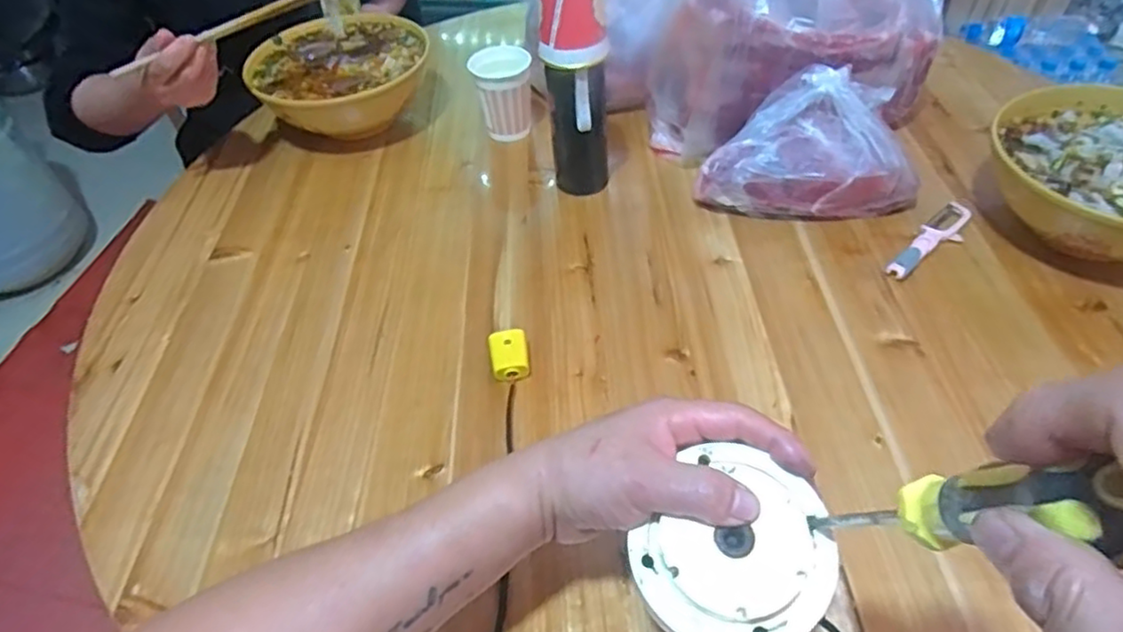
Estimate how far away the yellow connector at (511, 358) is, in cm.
57.6
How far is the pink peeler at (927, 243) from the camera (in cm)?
65.0
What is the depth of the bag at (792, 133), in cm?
67.5
